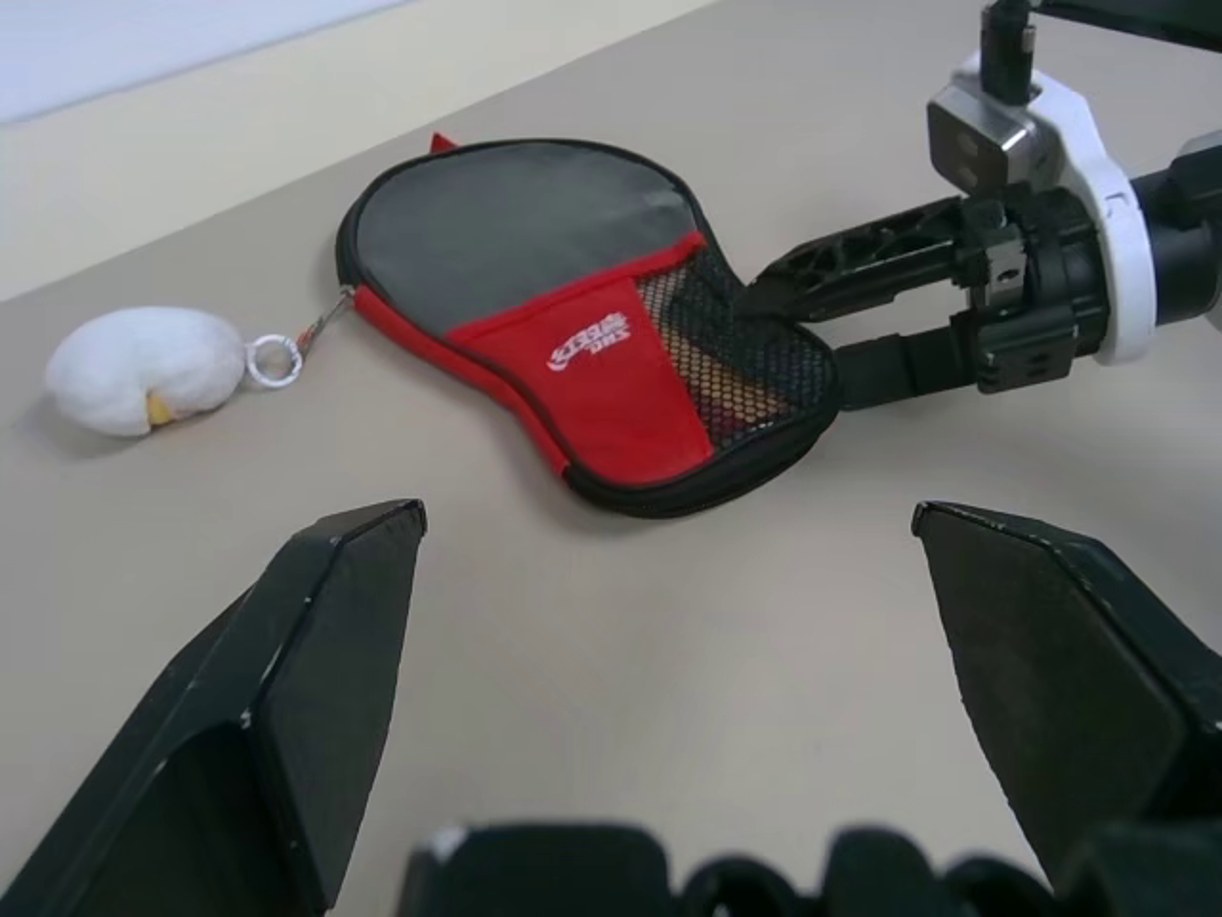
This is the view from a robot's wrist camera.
I'm curious how wide the small white plush seen at (134, 371) is. Measure in millimeters. Format: JSON
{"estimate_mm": 43}

Tell me how far into the scene the small white plush seen at (134, 371) sits, measured from the camera. Measure in millimeters. Format: JSON
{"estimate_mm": 262}

